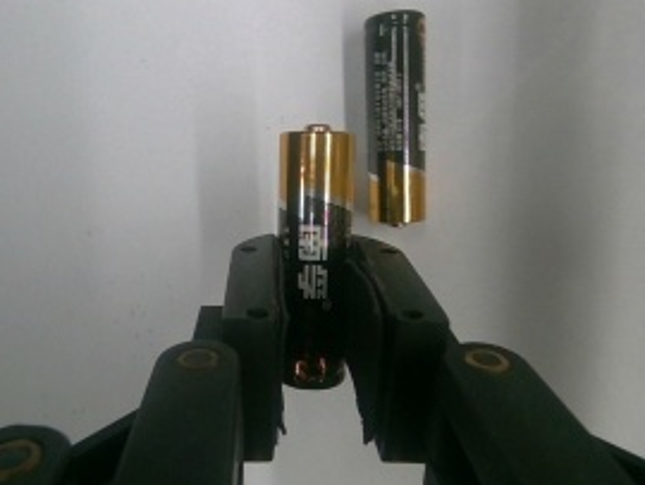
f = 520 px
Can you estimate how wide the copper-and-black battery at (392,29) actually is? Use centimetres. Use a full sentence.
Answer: The width across the copper-and-black battery at (392,29) works out to 1.3 centimetres.
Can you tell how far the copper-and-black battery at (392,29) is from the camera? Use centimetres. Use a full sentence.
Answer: The copper-and-black battery at (392,29) lies at roughly 11.8 centimetres from the camera.
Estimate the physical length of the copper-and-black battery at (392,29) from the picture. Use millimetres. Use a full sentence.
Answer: The object referred to as the copper-and-black battery at (392,29) is roughly 49 millimetres long.
